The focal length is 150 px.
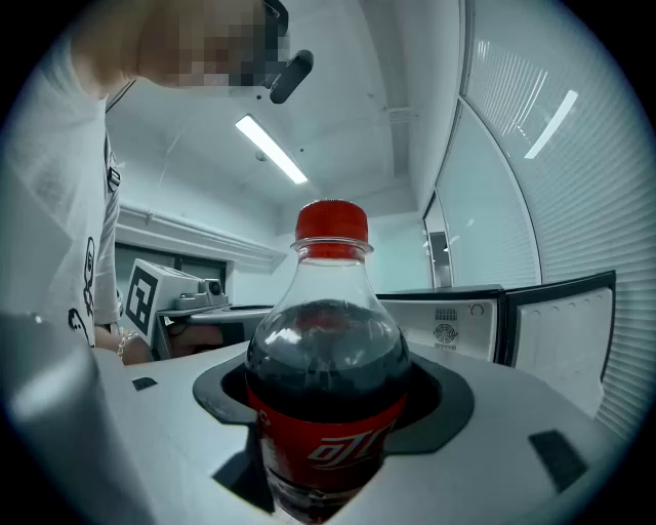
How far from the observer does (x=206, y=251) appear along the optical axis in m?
2.160

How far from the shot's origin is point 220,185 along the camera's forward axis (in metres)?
2.231

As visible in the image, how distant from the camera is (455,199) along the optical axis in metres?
1.076

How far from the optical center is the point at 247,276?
2815 mm

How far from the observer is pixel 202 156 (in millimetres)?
1801

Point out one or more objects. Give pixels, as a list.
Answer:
- bottle (329, 379)

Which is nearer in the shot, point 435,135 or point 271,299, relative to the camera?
point 435,135

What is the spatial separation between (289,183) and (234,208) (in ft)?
3.801

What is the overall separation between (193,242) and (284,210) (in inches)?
83.83

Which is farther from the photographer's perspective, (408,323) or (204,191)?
(204,191)

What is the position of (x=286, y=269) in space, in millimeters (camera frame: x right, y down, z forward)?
(-909, 131, 3256)

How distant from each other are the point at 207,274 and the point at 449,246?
355.6 centimetres

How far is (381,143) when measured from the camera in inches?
71.58

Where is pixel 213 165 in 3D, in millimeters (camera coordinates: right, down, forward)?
(-1979, -1678, 2043)

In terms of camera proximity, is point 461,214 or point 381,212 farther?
point 381,212

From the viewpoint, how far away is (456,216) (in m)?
1.117

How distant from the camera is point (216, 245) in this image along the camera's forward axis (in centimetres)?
223.2

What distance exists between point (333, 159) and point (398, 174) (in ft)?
4.110
